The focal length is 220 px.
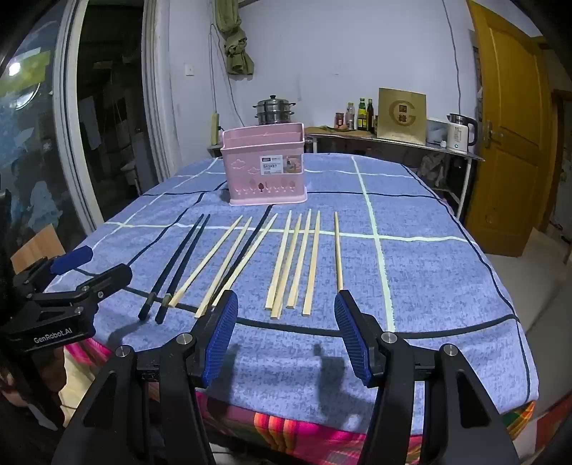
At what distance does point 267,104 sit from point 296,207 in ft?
4.148

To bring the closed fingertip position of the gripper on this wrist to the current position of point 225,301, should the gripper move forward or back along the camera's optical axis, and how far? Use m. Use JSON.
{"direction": "back", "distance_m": 0.029}

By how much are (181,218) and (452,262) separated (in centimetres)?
43.5

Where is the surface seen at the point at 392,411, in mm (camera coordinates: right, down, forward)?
(29, 47, 41)

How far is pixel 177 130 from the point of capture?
111.7cm

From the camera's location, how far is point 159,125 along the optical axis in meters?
1.057

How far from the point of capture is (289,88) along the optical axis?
4.751 ft

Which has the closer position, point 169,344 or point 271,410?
point 169,344

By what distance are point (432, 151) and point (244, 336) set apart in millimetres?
1583

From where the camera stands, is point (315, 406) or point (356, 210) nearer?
point (315, 406)

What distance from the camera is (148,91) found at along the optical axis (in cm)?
95.6

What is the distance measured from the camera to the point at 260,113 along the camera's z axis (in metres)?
1.345

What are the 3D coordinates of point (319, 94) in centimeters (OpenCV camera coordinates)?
(26.8, -111.6, 141.2)

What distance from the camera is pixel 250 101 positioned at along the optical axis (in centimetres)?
159.1

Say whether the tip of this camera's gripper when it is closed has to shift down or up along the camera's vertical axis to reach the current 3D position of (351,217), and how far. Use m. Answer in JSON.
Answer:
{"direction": "up", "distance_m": 0.072}

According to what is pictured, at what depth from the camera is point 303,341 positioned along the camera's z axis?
0.164m

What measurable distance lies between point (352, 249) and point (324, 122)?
158.0 centimetres

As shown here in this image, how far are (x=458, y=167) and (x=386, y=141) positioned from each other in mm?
710

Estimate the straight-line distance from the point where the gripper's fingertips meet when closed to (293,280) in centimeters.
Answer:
9.4

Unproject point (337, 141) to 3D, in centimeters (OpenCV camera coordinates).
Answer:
(38.1, -70.8, 143.8)

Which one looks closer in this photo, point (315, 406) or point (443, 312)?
point (315, 406)

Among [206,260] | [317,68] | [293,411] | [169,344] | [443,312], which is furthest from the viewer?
[317,68]

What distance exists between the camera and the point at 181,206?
0.411 meters

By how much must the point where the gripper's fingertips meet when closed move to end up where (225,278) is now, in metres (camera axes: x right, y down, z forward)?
(-0.066, 0.006, 0.106)

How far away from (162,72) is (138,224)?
1.191 m

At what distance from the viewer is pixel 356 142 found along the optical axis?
56.13 inches

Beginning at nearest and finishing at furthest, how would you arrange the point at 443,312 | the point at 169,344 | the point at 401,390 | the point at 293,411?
the point at 401,390, the point at 169,344, the point at 293,411, the point at 443,312
